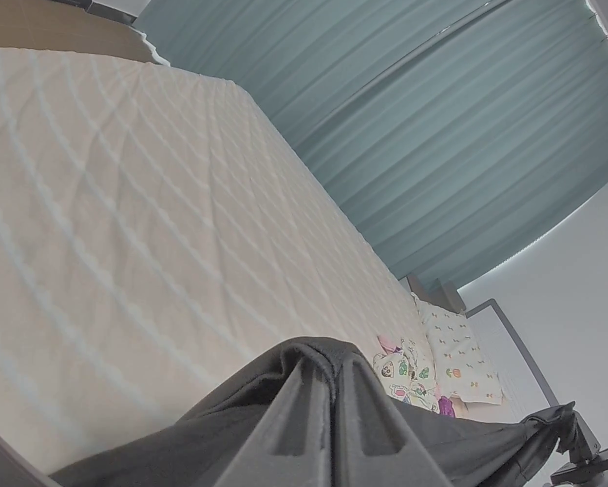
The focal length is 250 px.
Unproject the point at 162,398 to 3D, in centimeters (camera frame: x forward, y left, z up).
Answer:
(25.5, 16.9, -18.3)

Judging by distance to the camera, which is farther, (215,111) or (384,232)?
(384,232)

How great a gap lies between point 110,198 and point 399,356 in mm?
763

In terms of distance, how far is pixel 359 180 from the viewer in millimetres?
1607

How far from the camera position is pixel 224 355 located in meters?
0.358

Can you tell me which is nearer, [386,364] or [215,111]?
[386,364]

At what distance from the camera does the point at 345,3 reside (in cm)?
114.4

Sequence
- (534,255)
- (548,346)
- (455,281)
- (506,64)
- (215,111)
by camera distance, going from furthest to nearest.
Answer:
(455,281) > (534,255) > (506,64) > (548,346) > (215,111)

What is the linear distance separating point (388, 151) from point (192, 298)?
1477mm

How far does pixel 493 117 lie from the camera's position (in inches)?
48.42

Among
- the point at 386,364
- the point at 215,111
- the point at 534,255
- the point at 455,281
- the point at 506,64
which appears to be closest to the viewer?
the point at 386,364

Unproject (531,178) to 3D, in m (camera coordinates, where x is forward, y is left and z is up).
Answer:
(1.318, -1.589, 0.439)

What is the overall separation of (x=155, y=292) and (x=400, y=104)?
1.580 meters

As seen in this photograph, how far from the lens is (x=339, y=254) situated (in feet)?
3.169

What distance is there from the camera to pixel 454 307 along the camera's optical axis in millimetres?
1582

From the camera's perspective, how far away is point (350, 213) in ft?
5.647

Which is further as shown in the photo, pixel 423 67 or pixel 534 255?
pixel 534 255

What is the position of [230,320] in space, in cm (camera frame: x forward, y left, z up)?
(40.5, 12.2, -12.6)

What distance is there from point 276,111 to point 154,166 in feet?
4.255

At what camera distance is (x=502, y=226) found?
1524mm

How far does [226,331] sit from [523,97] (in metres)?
2.011

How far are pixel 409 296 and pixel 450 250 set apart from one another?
59.0 centimetres

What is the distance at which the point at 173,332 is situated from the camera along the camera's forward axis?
317mm
